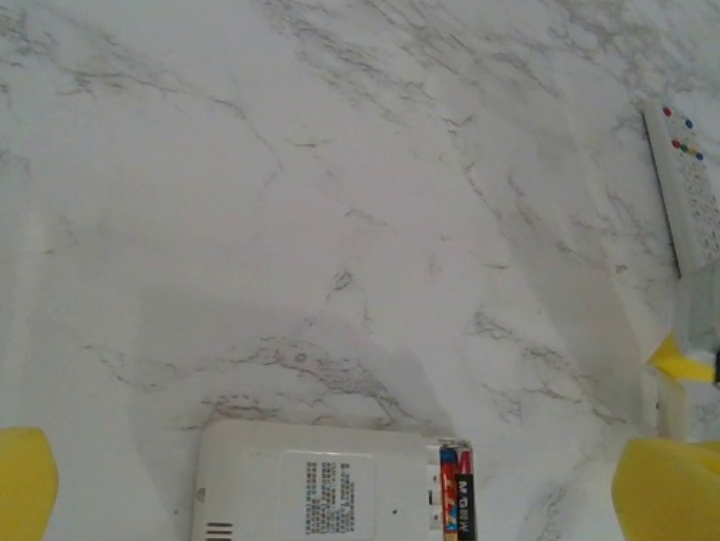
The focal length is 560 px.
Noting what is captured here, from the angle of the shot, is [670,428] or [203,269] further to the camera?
[670,428]

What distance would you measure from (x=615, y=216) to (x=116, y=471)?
1.191 ft

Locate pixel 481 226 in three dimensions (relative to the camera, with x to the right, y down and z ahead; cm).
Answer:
(7.0, -2.5, 32.8)

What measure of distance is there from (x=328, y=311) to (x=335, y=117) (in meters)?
0.11

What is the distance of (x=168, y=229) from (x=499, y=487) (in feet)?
0.65

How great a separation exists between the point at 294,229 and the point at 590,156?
0.857 ft

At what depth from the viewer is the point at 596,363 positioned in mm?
343

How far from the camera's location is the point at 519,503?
0.28 meters

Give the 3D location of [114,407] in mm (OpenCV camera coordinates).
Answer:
(-88, 49, 193)

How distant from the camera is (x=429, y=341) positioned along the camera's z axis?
0.918ft

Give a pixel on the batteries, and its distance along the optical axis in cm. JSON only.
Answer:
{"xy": [459, 510], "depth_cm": 24.2}

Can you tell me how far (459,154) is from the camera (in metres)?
0.34

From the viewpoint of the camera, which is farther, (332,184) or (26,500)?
(332,184)

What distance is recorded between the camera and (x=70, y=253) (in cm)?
20.2

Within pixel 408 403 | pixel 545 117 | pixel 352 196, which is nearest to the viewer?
pixel 408 403

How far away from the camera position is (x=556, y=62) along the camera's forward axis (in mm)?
435

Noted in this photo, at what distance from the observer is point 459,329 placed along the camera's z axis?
29.3cm

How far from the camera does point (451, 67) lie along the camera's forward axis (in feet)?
1.19

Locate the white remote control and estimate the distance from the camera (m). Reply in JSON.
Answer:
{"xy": [318, 517], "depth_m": 0.202}
